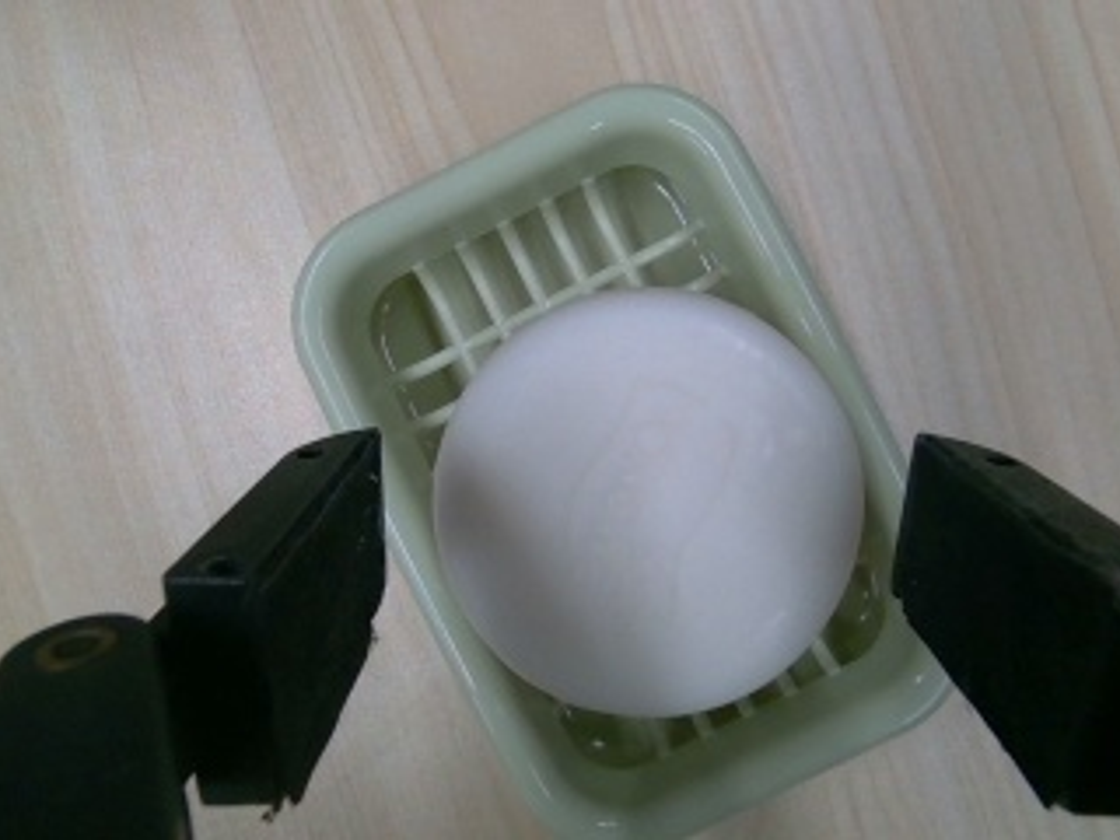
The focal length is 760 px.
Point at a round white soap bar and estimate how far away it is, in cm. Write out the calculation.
Location: (645, 481)
Edge pixels: (435, 504), (859, 504)
Size in pixels = 859 - 435 = 424 px
Real size: about 6.2 cm
Distance = focal length * real size / size in pixels = 760 * 6.2 / 424 = 11.1 cm
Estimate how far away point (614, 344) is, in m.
0.108
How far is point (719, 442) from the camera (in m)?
0.107
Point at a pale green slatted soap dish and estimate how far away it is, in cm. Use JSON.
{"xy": [614, 201], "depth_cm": 14.5}
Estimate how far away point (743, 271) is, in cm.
13.3
